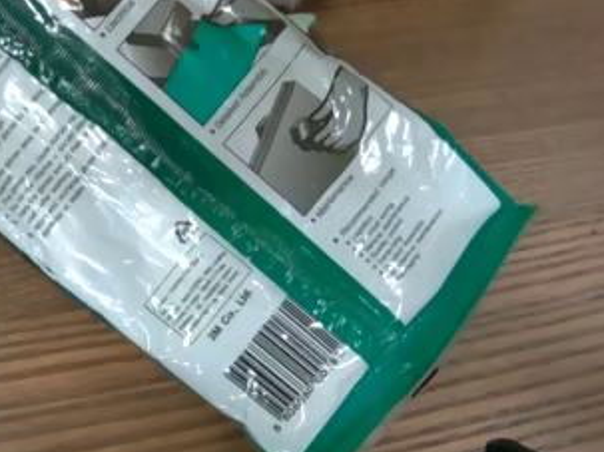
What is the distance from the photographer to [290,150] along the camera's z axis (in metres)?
0.23

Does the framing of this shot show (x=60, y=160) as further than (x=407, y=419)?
No

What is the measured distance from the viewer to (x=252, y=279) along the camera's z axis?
8.93 inches

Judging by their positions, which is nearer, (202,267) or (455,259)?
(202,267)

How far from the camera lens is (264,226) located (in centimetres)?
22.6

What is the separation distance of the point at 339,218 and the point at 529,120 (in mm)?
126

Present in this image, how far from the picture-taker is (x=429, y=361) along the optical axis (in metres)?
0.25

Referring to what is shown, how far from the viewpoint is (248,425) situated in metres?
0.23

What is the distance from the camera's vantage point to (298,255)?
9.08 inches

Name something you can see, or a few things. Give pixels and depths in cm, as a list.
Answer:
- barcode (294, 359): 23.4 cm

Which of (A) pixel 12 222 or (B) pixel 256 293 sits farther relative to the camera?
(B) pixel 256 293

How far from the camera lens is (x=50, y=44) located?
202 millimetres

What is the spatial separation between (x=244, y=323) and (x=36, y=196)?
8.4 centimetres

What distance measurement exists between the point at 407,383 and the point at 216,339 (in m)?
0.07

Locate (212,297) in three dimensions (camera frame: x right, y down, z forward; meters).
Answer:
(-0.031, 0.025, 0.224)

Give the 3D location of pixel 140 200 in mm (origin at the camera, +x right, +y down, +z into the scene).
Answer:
(-54, -9, 214)

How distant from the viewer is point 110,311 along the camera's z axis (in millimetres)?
217

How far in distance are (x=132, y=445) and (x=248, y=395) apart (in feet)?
0.18
